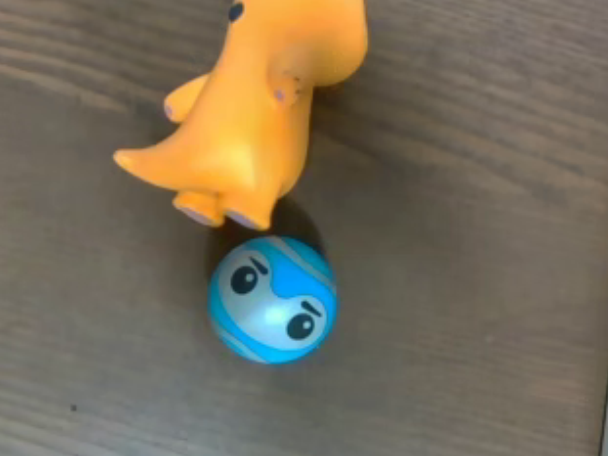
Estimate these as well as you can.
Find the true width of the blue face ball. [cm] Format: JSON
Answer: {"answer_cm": 5.5}
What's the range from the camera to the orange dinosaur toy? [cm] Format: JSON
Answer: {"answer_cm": 27.6}
